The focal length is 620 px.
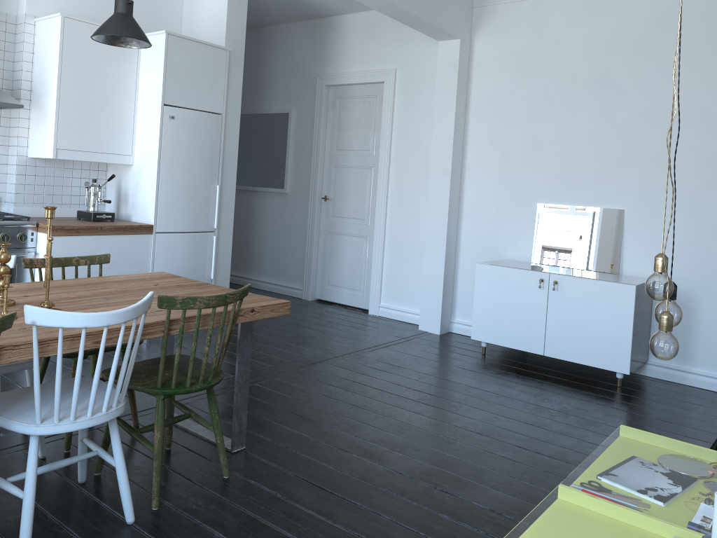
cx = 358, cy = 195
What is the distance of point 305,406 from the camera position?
353 centimetres

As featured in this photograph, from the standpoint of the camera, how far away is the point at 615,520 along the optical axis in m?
7.93

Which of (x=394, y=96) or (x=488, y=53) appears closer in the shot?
(x=488, y=53)

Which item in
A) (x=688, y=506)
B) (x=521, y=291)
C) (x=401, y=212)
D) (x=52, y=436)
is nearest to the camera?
(x=52, y=436)

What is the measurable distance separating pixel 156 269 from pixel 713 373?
164 inches

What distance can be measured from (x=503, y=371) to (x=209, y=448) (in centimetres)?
238

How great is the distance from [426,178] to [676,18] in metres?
2.45

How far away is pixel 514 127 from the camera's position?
17.6 feet

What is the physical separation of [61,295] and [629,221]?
3980mm

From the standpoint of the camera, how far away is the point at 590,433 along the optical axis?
3.42 meters

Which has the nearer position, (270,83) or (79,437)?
(79,437)

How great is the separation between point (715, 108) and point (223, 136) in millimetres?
3804

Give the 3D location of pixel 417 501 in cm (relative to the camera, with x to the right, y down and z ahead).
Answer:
(24, 126, 254)

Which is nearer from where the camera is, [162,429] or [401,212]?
[162,429]

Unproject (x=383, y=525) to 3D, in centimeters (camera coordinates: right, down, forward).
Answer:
(9, 125, 235)

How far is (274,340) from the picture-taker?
497 centimetres

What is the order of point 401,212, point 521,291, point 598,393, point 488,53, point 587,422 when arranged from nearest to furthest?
1. point 587,422
2. point 598,393
3. point 521,291
4. point 488,53
5. point 401,212

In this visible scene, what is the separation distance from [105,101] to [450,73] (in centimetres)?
291

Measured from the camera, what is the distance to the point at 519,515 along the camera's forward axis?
2.47 meters

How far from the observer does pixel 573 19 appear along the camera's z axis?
5083 mm

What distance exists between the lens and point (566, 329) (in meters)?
4.48

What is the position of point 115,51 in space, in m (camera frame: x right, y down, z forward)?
(-1.87, -1.11, 4.76)

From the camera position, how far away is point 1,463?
8.61ft
